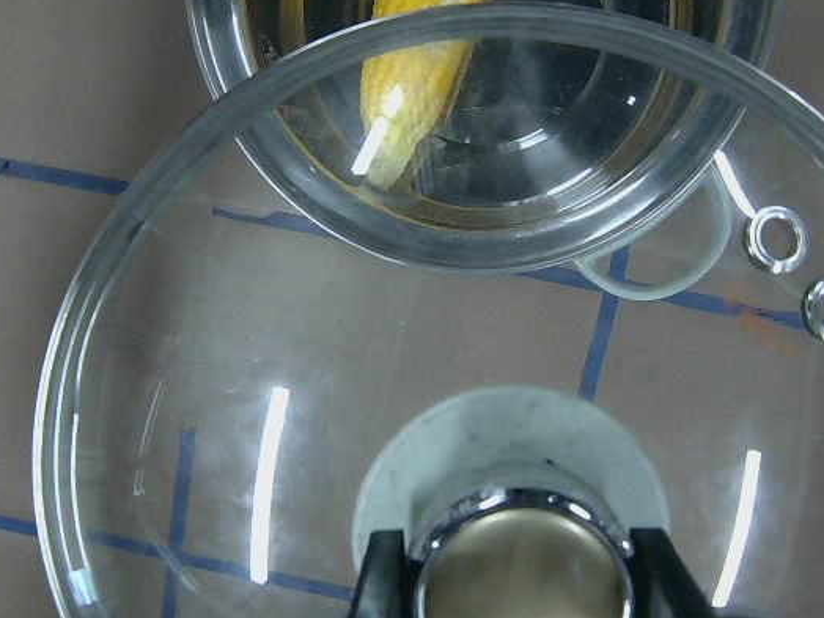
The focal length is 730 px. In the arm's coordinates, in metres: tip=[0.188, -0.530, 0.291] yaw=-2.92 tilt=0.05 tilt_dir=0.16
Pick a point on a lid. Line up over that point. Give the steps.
Lid: pixel (241, 360)
Going straight down, the gripper lands at: (516, 569)
Offset right in the picture ~ -0.165 m
Offset up in the picture ~ -0.004 m
Picture right, in the arm's axes = (cos(yaw), sin(yaw)) = (cos(-2.92), sin(-2.92)) = (-0.976, -0.220)
Picture up, in the arm's axes = (-sin(yaw), cos(yaw)) = (0.220, -0.976)
Move = offset right * picture right + offset up * picture up = -0.165 * (-0.976, -0.220) + (-0.004) * (0.220, -0.976) = (0.160, 0.040) m
Goal = tip + move = (0.188, -0.530) + (0.160, 0.040) = (0.348, -0.490) m
Length of the move = sqrt(0.160**2 + 0.040**2) = 0.165 m
Lined up before moving (within 0.02 m)? 0.165 >= 0.02, so no
